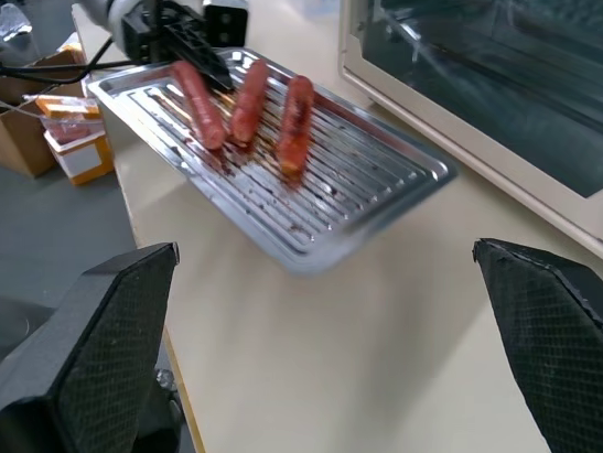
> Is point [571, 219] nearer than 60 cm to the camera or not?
Yes
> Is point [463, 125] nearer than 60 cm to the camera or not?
Yes
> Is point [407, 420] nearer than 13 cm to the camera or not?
No
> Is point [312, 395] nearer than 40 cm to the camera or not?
Yes
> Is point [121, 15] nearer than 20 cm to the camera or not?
No
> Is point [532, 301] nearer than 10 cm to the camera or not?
Yes
